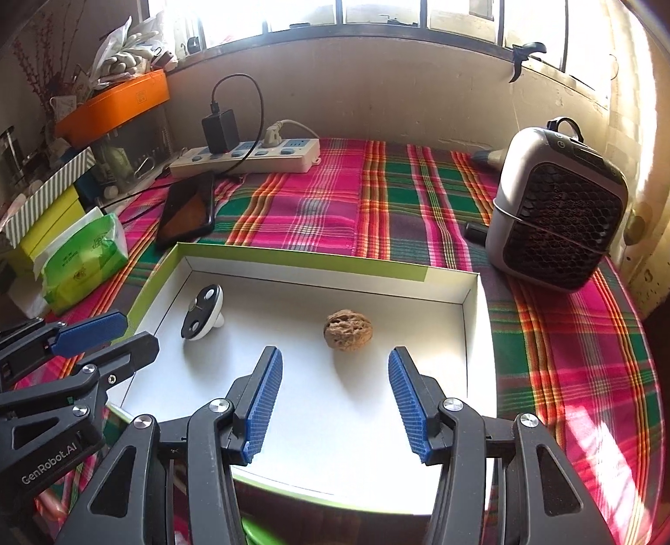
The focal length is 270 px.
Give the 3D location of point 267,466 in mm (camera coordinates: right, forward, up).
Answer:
(-38, 120, -109)

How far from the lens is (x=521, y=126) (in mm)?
350

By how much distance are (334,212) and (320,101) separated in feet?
0.940

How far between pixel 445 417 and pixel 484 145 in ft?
1.637

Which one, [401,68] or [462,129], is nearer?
[401,68]

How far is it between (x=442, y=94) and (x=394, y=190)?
242 mm

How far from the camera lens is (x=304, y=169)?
34.1cm

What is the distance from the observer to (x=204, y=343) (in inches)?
6.89

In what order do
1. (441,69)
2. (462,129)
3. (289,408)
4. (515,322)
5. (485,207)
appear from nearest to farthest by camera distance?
(289,408) → (515,322) → (485,207) → (441,69) → (462,129)

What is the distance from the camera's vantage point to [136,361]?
10.8 centimetres

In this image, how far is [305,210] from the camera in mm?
274

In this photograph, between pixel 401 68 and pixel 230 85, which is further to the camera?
pixel 230 85

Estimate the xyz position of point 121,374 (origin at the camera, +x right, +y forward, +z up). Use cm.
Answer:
(-10.3, 9.3, -4.8)

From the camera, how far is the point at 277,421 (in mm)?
139

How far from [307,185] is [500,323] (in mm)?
261

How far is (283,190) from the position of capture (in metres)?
0.312

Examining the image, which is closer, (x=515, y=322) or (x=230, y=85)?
(x=515, y=322)

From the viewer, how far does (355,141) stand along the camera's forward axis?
0.418 metres

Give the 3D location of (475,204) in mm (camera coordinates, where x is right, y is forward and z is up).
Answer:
(169, 288, 84)

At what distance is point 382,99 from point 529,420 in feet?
1.586

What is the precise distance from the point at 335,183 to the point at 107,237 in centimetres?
28.0

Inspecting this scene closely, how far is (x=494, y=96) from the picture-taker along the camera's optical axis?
0.331 metres

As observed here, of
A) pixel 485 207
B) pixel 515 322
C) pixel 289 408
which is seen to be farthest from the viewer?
pixel 485 207
